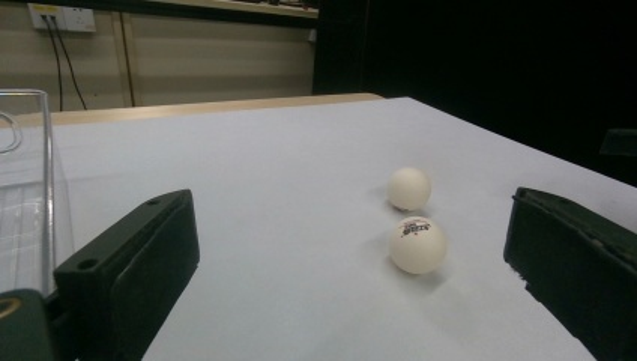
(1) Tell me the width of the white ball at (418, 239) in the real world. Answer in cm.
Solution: 3.7 cm
